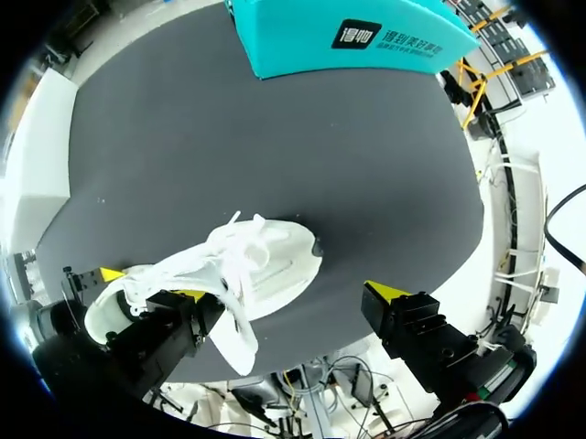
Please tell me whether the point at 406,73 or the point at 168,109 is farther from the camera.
the point at 406,73

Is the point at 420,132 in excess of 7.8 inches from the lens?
yes

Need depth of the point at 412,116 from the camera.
around 9.7 inches

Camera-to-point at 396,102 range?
around 9.6 inches

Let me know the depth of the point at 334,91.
around 9.0 inches

